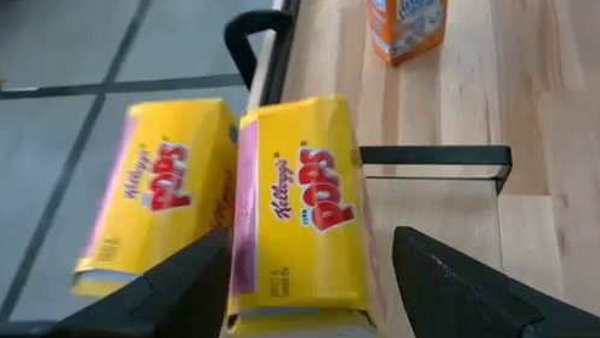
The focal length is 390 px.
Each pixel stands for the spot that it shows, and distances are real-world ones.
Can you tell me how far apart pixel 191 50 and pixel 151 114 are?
200.5 cm

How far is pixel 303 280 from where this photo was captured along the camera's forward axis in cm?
10.1

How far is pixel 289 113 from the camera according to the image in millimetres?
132

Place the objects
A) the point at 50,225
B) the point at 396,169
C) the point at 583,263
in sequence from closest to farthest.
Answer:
the point at 396,169 < the point at 583,263 < the point at 50,225

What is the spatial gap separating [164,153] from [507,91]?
1.324 feet

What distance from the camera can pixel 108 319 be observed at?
2.25 inches

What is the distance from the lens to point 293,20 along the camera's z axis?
0.55 m

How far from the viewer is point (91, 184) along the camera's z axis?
1.70m

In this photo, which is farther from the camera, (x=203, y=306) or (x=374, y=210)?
(x=374, y=210)

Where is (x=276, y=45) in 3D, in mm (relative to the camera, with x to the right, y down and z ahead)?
(-32, -165, 529)

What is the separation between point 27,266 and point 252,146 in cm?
186.1

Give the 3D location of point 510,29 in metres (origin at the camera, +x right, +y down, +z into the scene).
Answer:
(0.242, -0.160, 0.464)

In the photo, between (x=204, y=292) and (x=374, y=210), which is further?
(x=374, y=210)

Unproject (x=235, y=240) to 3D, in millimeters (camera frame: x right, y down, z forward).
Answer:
(-19, 21, 113)

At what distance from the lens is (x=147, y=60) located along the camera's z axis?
2050mm

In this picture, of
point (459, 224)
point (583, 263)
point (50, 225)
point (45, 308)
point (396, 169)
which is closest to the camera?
point (459, 224)

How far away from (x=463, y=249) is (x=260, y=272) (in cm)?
14.8

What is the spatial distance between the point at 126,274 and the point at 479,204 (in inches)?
7.39

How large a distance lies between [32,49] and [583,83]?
2.90 meters

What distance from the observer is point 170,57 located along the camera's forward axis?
78.90 inches

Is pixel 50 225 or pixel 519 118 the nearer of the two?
pixel 519 118

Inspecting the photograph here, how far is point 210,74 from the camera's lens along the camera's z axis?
6.124 feet

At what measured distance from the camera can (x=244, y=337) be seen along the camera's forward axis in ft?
0.35
